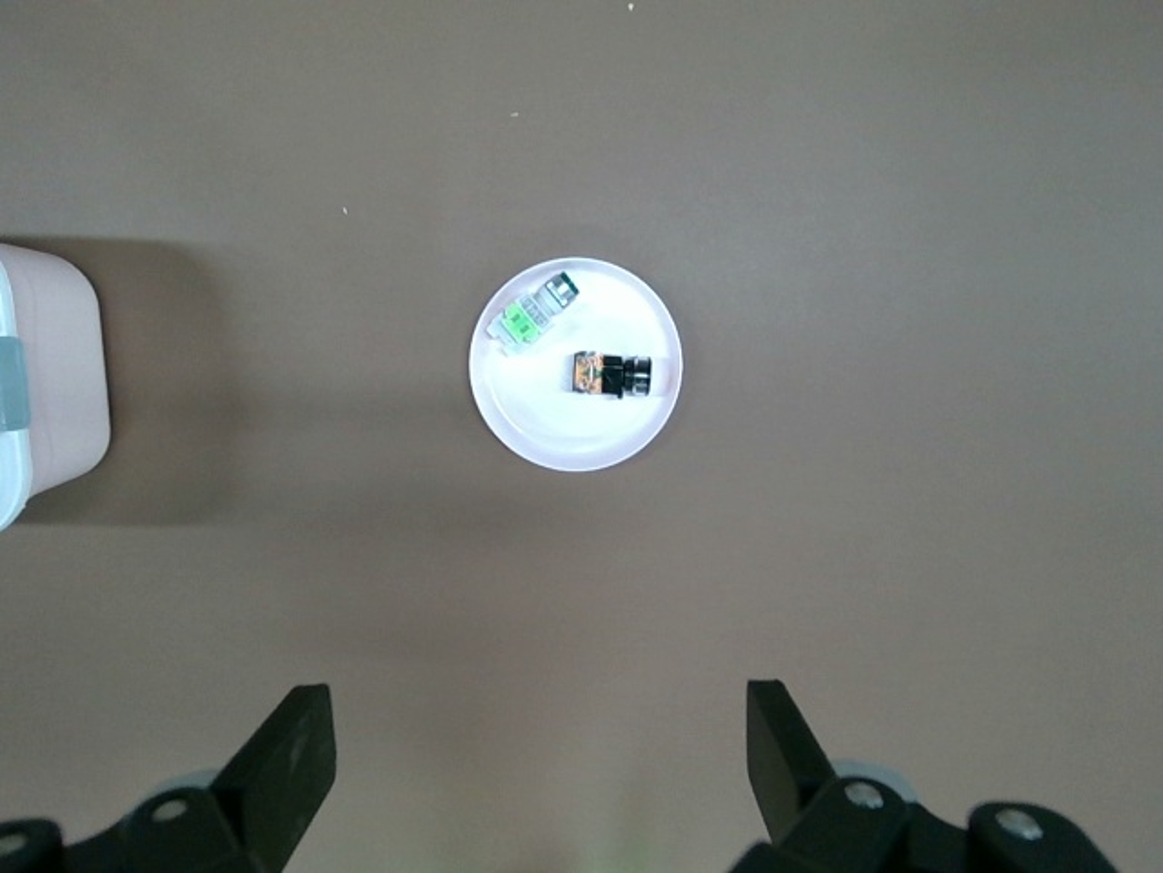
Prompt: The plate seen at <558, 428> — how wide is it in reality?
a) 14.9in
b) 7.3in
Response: b) 7.3in

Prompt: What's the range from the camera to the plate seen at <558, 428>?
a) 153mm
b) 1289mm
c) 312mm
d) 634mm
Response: d) 634mm

